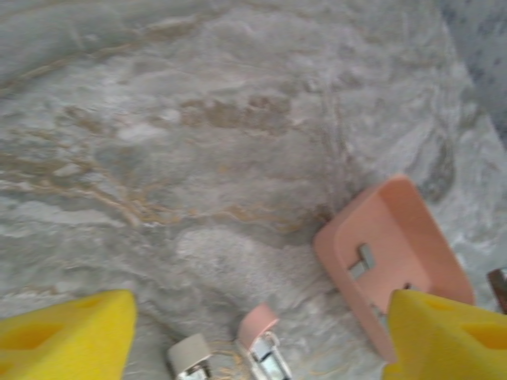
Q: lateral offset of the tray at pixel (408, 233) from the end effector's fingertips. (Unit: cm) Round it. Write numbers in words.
right by seventeen centimetres

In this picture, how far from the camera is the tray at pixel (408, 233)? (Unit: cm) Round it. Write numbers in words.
thirty-seven centimetres

